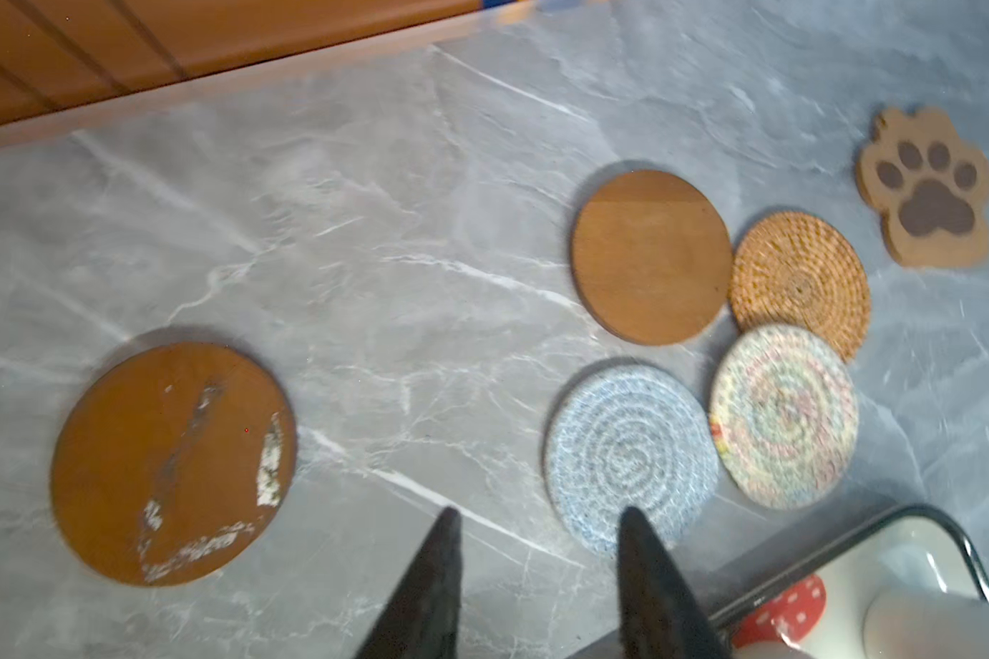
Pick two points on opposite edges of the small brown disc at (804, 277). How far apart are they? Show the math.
Physical span ≈ 7.6 cm
Opposite edges: (792, 324), (821, 219)
Span in pixels = √((821 - 792)² + (324 - 219)²) = 109 px
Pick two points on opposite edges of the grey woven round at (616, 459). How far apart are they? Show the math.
Physical span ≈ 10.9 cm
Opposite edges: (545, 469), (714, 446)
Span in pixels = √((714 - 545)² + (469 - 446)²) = 171 px
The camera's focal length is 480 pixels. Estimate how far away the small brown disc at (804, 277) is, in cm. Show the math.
Depth = focal length · physical span / span in pixels = 480 · 7.6 / 109 = 33.5 cm
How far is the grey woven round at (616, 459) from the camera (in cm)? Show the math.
Depth = focal length · physical span / span in pixels = 480 · 10.9 / 171 = 30.6 cm
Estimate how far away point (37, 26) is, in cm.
24.5
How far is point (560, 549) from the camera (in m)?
0.28
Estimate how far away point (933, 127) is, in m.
0.38
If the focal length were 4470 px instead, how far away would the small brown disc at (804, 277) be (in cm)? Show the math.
Depth = focal length · physical span / span in pixels = 4470 · 7.6 / 109 = 311.7 cm
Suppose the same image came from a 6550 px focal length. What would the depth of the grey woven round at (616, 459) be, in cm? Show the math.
Depth = focal length · physical span / span in pixels = 6550 · 10.9 / 171 = 417.5 cm
